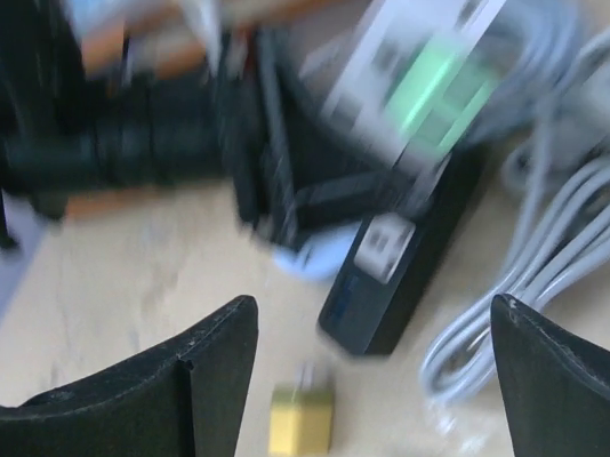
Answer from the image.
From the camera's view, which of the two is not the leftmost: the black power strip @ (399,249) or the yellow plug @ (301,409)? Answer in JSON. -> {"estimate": "the black power strip"}
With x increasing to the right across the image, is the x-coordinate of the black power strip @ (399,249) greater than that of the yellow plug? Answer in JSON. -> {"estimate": "yes"}
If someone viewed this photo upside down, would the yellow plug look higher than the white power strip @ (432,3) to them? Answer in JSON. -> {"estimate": "yes"}
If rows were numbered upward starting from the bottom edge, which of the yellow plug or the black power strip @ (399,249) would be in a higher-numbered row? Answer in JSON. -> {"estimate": "the black power strip"}
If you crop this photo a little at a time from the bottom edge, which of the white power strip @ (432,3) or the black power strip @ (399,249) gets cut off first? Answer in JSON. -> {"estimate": "the black power strip"}
